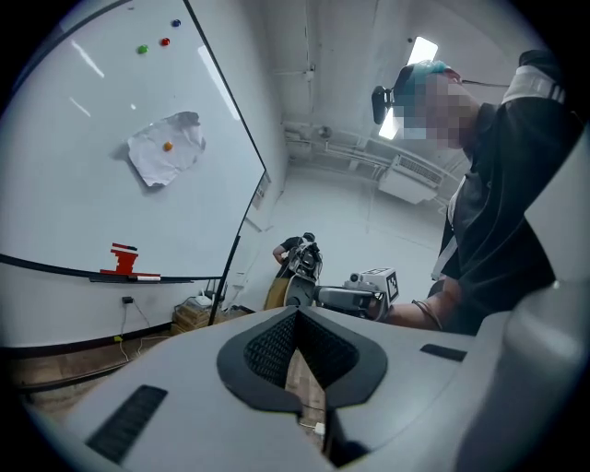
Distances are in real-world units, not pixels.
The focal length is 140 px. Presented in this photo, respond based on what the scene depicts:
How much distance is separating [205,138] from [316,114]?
6.502 feet

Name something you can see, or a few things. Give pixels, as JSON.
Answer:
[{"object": "marker", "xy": [148, 277]}, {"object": "crumpled paper", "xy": [165, 147]}]

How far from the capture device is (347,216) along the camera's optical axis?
2.449 metres

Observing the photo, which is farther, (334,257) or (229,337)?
(334,257)

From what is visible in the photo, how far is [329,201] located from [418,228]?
190.6cm

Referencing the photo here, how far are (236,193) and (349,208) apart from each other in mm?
2186

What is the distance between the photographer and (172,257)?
1.601 ft

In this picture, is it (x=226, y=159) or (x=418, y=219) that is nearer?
(x=226, y=159)

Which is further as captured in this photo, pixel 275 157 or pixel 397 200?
pixel 397 200

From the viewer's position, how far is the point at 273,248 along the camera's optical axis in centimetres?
241.3

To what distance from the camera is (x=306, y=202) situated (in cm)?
258.3

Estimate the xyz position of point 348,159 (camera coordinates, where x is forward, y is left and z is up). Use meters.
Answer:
(2.316, -0.989, 1.468)

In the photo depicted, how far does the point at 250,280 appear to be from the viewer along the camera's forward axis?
230.1 cm

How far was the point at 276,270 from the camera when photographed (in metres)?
2.304

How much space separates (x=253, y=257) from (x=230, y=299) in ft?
2.645

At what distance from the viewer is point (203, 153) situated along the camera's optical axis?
0.490m

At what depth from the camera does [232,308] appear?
2046 mm

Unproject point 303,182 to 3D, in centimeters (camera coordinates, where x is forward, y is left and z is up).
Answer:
(270.0, -17.3, 109.8)
